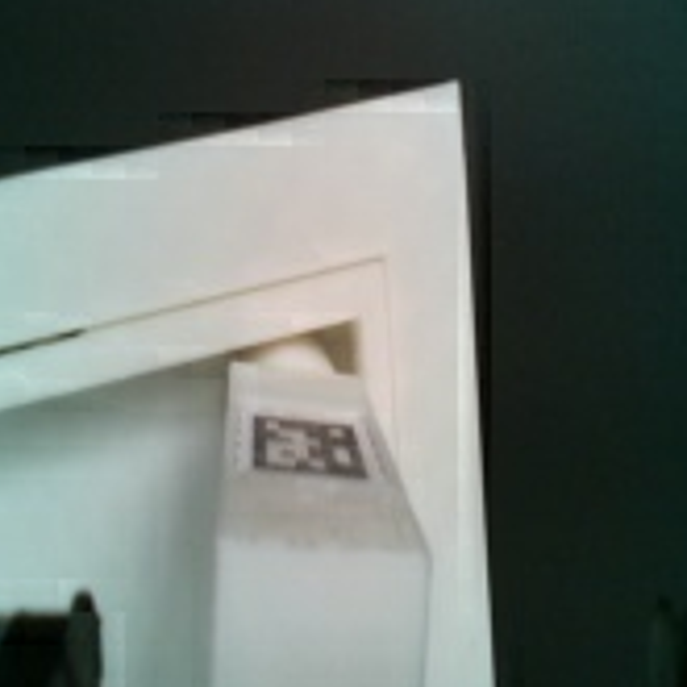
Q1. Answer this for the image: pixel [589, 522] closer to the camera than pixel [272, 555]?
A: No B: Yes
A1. A

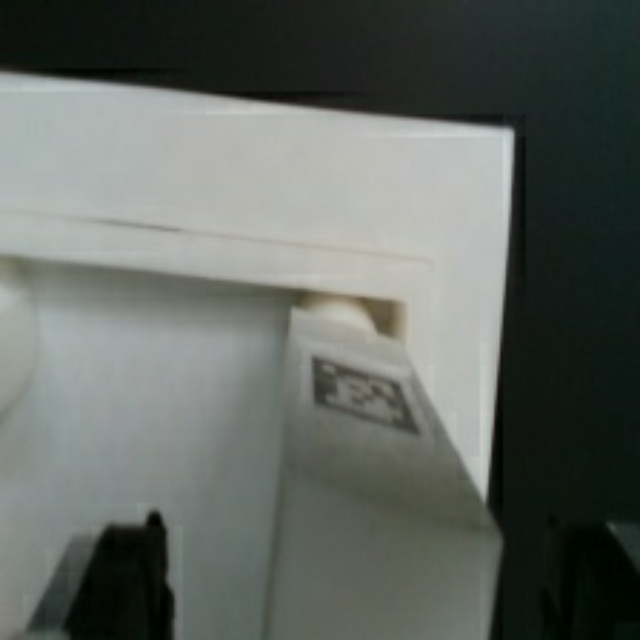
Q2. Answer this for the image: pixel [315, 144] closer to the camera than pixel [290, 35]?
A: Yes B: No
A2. A

